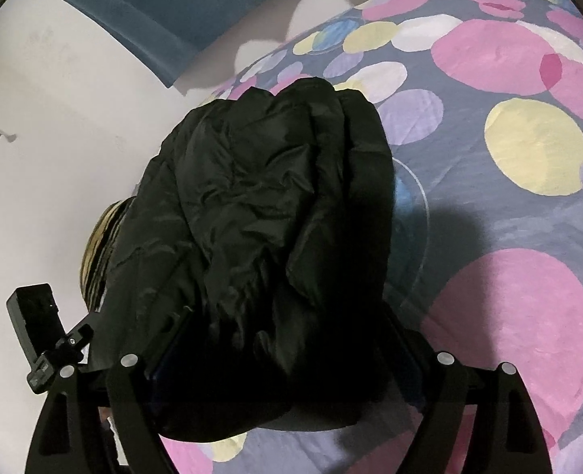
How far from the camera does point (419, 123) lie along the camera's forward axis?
17.3cm

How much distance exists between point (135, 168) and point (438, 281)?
1402 millimetres

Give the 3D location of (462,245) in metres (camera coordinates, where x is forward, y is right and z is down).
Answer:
(0.117, 0.097, 0.004)

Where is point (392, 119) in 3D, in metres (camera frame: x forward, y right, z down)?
(0.196, 0.093, -0.108)

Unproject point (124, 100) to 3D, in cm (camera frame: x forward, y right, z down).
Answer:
(79.1, -73.6, -61.3)

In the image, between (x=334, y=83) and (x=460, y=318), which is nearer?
(x=460, y=318)

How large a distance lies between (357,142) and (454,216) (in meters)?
0.078

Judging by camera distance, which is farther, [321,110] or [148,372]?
[321,110]

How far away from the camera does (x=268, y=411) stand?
84mm

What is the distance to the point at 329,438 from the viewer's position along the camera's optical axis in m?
0.105

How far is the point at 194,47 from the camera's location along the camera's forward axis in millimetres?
521

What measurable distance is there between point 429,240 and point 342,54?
1.101 ft

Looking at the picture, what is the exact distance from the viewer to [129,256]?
0.150 metres

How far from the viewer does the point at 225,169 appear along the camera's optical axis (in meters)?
0.146

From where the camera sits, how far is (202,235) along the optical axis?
0.432 ft

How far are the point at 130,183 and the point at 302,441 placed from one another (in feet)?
4.440

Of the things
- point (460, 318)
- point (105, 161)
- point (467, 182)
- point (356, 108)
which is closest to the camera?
point (460, 318)

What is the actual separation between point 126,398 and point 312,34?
0.602m

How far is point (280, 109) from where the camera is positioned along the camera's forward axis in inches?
5.39

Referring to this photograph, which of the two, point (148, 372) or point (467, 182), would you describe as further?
point (467, 182)

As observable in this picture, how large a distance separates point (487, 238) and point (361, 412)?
4.65 inches

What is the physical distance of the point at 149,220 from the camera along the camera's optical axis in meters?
0.162

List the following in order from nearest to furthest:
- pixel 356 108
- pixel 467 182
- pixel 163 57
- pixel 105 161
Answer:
pixel 467 182 < pixel 356 108 < pixel 163 57 < pixel 105 161
